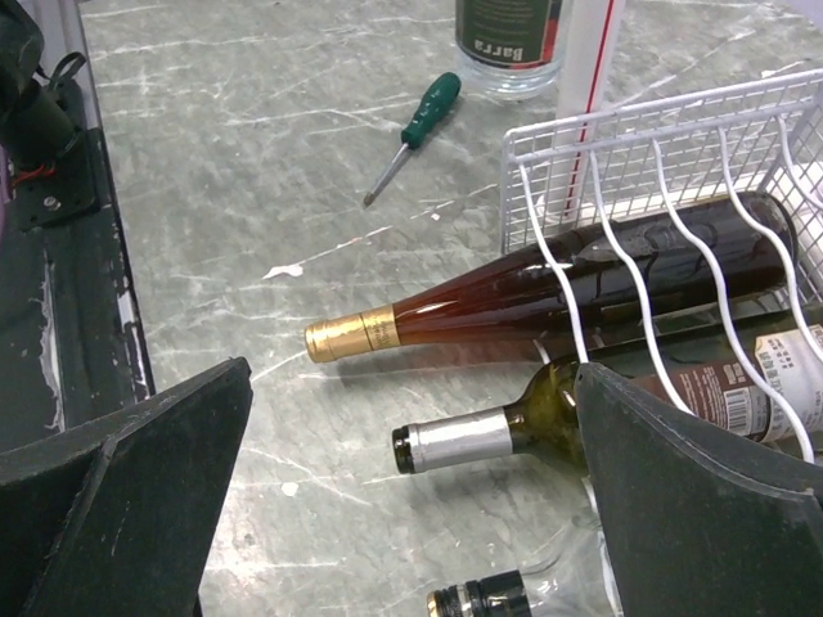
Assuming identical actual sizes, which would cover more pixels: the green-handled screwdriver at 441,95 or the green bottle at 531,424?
the green bottle

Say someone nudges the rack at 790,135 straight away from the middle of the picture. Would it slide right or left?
right

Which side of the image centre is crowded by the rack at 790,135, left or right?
right

